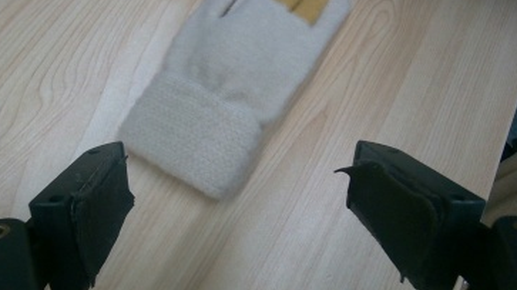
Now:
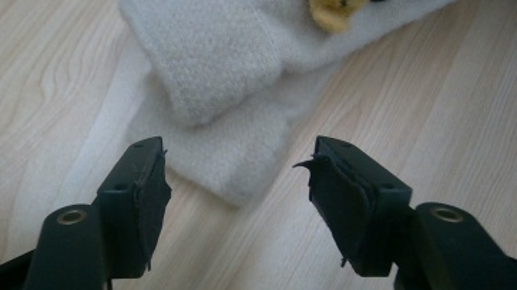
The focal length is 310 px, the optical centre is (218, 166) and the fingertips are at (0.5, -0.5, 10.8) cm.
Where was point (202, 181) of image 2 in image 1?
[185, 177]
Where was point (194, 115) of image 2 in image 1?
[177, 119]
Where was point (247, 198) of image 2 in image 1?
[224, 192]
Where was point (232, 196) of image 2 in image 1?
[212, 190]
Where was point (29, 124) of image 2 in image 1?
[28, 127]
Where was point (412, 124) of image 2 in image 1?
[371, 128]
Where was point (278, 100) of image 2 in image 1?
[252, 106]
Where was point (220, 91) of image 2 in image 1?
[198, 99]
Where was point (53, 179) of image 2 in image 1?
[50, 177]
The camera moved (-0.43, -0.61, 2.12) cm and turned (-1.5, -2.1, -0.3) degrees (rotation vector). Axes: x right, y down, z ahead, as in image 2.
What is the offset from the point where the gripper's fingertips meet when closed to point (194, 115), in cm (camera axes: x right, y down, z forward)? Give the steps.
Match in image 1: (177, 119)
Lens distortion: small
Without the rotation = (177, 119) rotated by (1.5, 2.1, 0.3) degrees = (189, 111)
Disparity in x = 189 - 194 = -5 px, too small to triangulate
Depth by eye: about 15.3 cm
Right of the camera = (x - centre x) * depth / focal length = (194 - 218) * 15.3 / 310 = -1.2 cm
Down from the camera = (y - centre y) * depth / focal length = (115 - 166) * 15.3 / 310 = -2.5 cm
Offset = (right, down, depth) - fingertips = (-1.2, -2.5, 15.3) - (0.5, -0.5, 10.8) = (-1.7, -2.0, 4.5) cm
Between the fingers? no
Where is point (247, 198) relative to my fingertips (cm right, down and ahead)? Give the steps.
Match in image 1: (224, 192)
Lens distortion: small
Without the rotation = (224, 192) rotated by (1.5, 2.1, 0.3) degrees = (235, 184)
Disparity in y = 184 - 198 = -14 px
Pixels from centre = 184 - 166 = 18 px
Depth = (focal length * move down - pixels from centre * move ahead) / disparity = (310 * (-0.61) - 18 * 2.12) / (-14) = (-189.1 - 38.16) / (-14) = -227.26 / (-14) = 16.2 cm
Right of the camera = (x - centre x) * depth / focal length = (247 - 218) * 16.2 / 310 = 1.5 cm
Down from the camera = (y - centre y) * depth / focal length = (198 - 166) * 16.2 / 310 = 1.7 cm
Offset = (right, down, depth) - fingertips = (1.5, 1.7, 16.2) - (0.5, -0.5, 10.8) = (1.0, 2.2, 5.4) cm
Between the fingers? no
